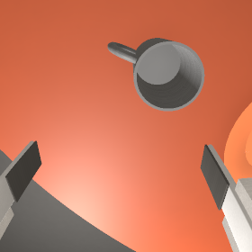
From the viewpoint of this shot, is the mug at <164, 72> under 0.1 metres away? no
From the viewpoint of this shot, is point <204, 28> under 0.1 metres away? no
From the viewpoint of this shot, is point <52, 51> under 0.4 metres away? yes
